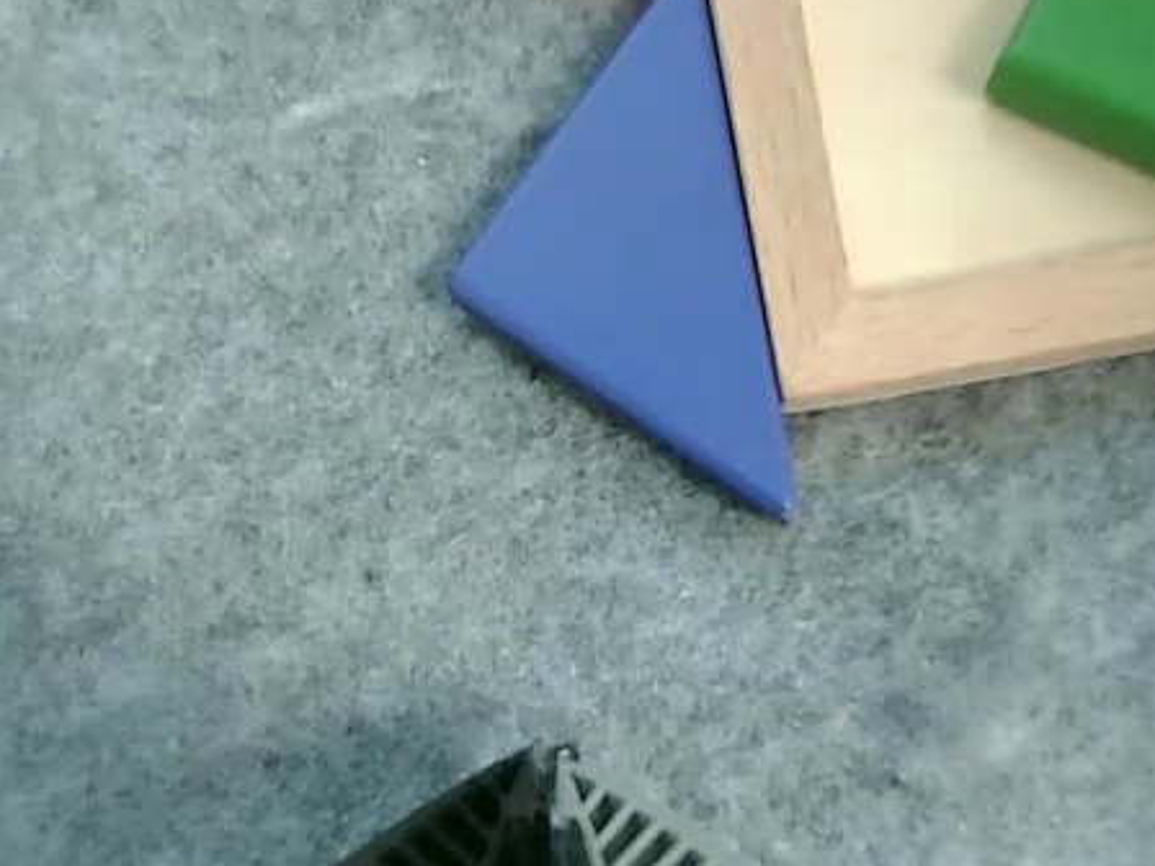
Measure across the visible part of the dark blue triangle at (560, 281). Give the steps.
Actual span ≈ 3.3 cm
Edge pixels: (457, 301), (751, 247)
Span in the image = √((751 - 457)² + (301 - 247)²) = 299 px
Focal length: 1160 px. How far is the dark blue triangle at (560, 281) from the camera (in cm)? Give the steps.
Depth = focal length · actual span / span in the image = 1160 · 3.3 / 299 = 12.8 cm
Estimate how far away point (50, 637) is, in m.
0.139
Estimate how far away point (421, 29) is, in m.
0.141
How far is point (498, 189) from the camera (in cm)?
13.9
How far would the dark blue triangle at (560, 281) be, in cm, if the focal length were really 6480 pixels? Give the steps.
Depth = focal length · actual span / span in the image = 6480 · 3.3 / 299 = 71.5 cm
